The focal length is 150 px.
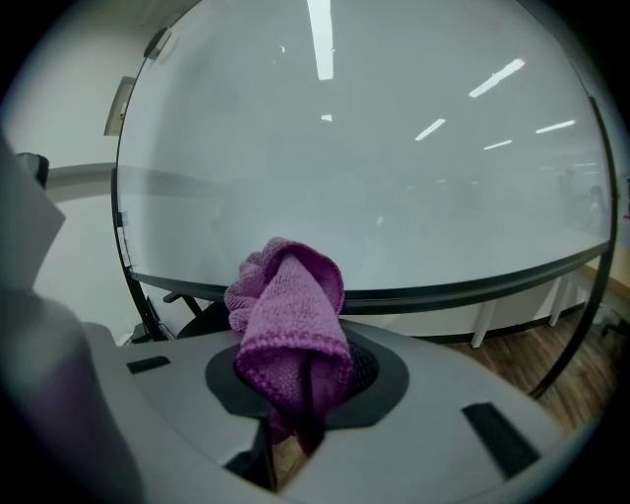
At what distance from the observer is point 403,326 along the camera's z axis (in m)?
0.763

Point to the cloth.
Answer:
(290, 315)
